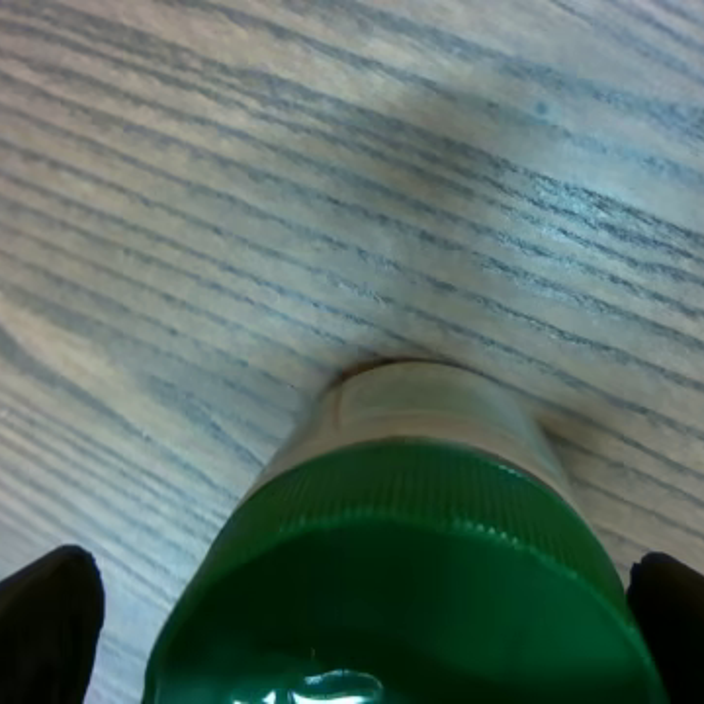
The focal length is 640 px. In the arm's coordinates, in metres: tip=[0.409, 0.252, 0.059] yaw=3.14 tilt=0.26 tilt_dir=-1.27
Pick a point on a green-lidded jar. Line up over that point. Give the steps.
Green-lidded jar: at (405, 579)
Going straight down, the gripper lands at: (366, 582)
Error right in the picture ≈ 0.007 m
Error up in the picture ≈ 0.013 m
Picture right, in the arm's axes = (cos(yaw), sin(yaw)) = (cos(3.14), sin(3.14)) = (-1.000, 0.002)
Picture up, in the arm's axes = (-sin(yaw), cos(yaw)) = (-0.002, -1.000)
Move = error right · picture right + error up · picture up = 0.007 · (-1.000, 0.002) + 0.013 · (-0.002, -1.000) = (-0.007, -0.013) m
New position = tip + move = (0.409, 0.252) + (-0.007, -0.013) = (0.402, 0.239) m
Length of the move = √((-0.007)² + (-0.013)²) = 0.015 m
Lined up before moving (within 0.02 m)? 0.015 < 0.02, so yes
